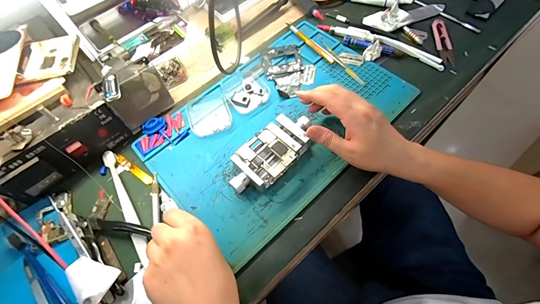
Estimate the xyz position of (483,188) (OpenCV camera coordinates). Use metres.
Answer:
(0.258, 0.044, 0.330)

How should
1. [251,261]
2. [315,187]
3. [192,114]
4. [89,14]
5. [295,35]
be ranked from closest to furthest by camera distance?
[251,261] → [315,187] → [192,114] → [295,35] → [89,14]

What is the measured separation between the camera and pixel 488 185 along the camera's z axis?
329mm

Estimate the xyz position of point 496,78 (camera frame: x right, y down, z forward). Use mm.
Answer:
(980, -319, 1181)

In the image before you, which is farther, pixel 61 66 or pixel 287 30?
pixel 287 30

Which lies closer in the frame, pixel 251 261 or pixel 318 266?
pixel 251 261

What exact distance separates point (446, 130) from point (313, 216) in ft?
4.53

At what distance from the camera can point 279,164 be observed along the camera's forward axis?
349mm

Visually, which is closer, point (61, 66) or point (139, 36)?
point (61, 66)

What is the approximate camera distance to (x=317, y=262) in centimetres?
53.1

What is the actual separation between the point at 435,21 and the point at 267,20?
0.966 feet

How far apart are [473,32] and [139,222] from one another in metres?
0.59

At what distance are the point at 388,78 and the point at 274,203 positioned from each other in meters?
0.27

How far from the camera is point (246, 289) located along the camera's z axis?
32.7cm

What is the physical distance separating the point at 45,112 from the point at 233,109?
9.21 inches

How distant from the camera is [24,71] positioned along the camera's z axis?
345 mm

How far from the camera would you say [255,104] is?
43.0cm

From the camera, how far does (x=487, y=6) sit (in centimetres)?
47.8

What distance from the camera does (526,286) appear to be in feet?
2.71

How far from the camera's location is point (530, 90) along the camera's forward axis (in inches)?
46.08

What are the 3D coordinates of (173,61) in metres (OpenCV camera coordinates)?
(-0.168, -0.159, 0.478)

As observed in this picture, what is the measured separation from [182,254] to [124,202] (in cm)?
16.3

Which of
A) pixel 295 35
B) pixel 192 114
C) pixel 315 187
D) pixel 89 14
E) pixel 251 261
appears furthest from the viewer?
pixel 89 14
